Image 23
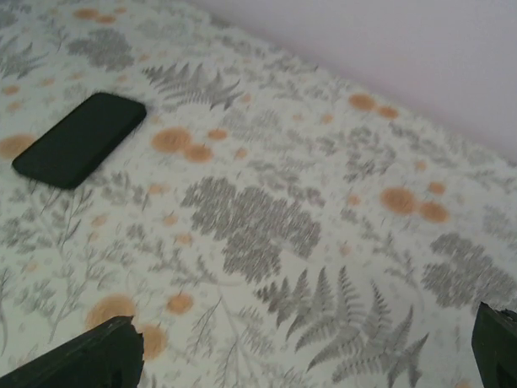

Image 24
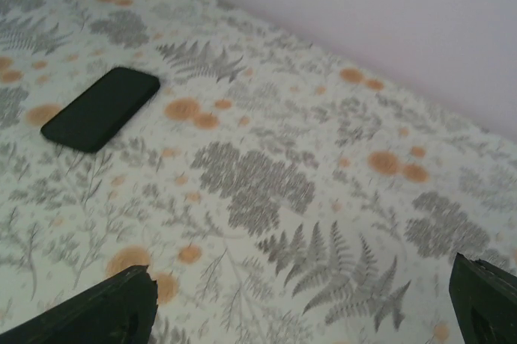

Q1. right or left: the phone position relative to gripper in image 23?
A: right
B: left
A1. B: left

